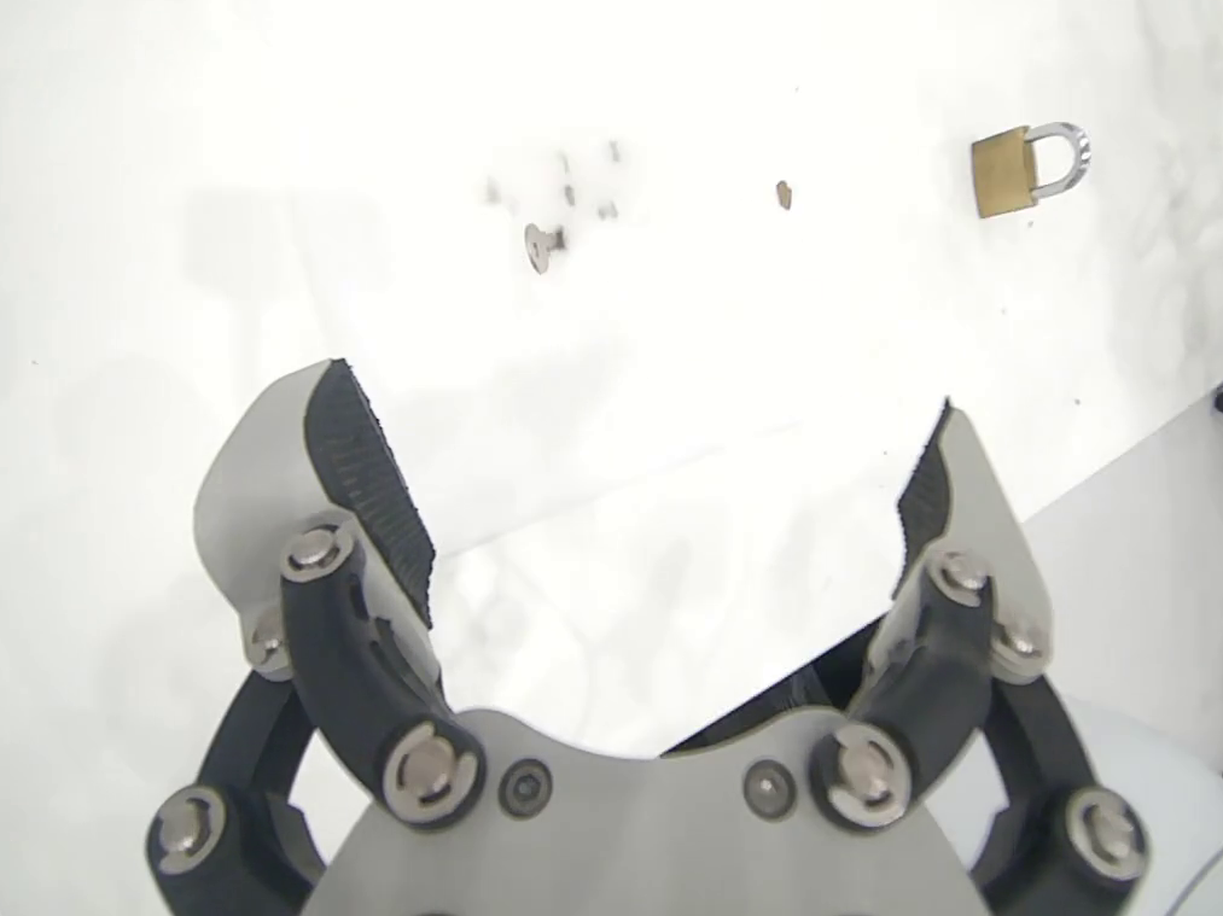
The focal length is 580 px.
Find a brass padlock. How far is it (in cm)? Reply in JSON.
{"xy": [1008, 185], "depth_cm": 32.1}
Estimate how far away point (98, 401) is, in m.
0.19
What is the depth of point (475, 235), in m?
0.23
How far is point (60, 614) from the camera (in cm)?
18.6
